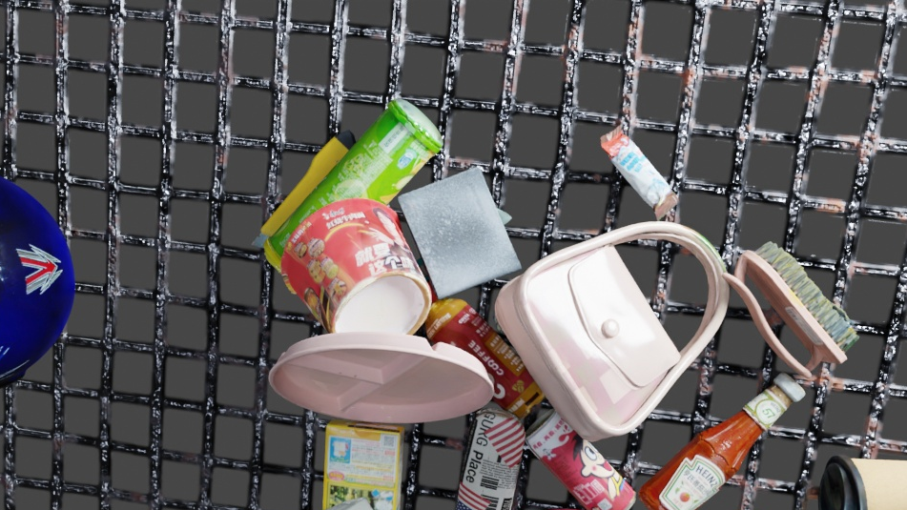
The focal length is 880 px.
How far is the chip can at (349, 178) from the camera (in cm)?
92.9
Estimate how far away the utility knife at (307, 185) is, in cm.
96.3
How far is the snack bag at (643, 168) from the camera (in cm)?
90.8
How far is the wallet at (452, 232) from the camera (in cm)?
92.8
